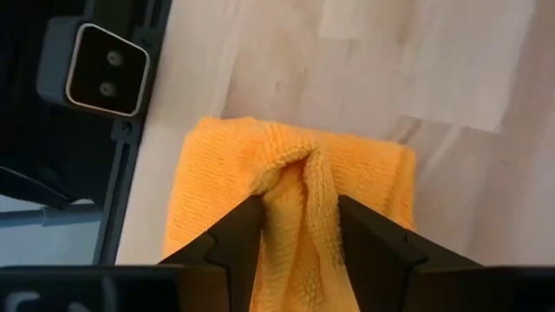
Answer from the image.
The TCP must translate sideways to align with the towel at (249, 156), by 0.021 metres to the left.
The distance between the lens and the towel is 0.120 metres.
